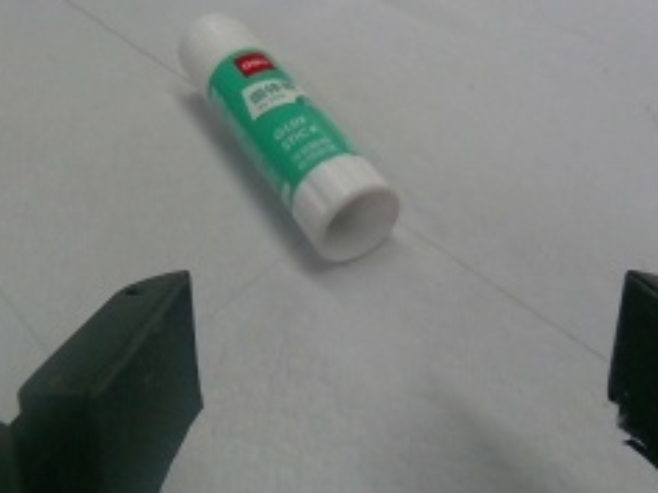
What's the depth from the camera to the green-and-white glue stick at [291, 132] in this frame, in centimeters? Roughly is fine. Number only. 16
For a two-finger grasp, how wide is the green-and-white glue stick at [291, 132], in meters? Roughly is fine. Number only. 0.02
